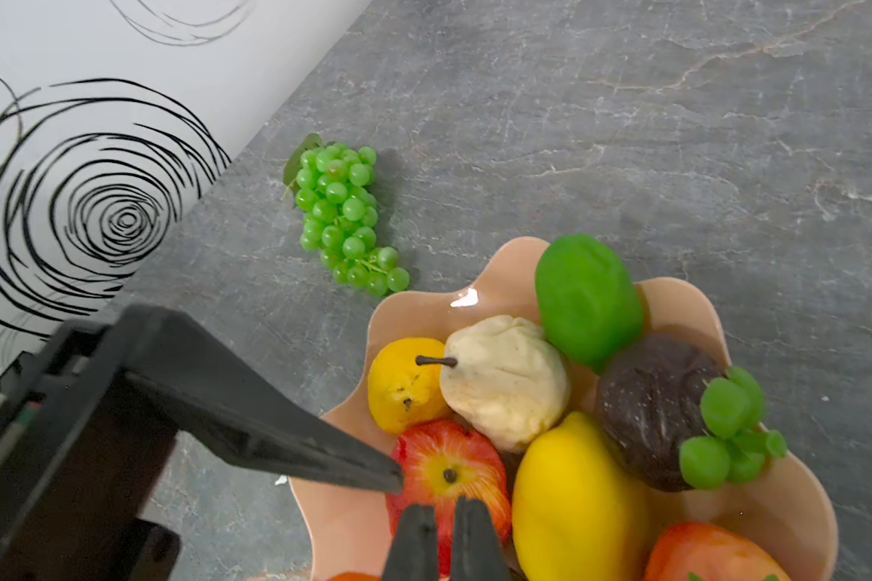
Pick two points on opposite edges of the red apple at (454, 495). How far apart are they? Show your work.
Actual size ≈ 5.8 cm
Opposite edges: (387, 505), (506, 489)
Size in the image = √((506 - 387)² + (505 - 489)²) = 120 px
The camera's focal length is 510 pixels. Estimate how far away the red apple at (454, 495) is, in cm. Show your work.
Distance = focal length · actual size / size in the image = 510 · 5.8 / 120 = 24.6 cm
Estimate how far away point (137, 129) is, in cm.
62.4
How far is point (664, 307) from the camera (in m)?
0.253
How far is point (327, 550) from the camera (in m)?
0.272
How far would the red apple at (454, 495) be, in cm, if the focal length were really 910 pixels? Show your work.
Distance = focal length · actual size / size in the image = 910 · 5.8 / 120 = 44.0 cm
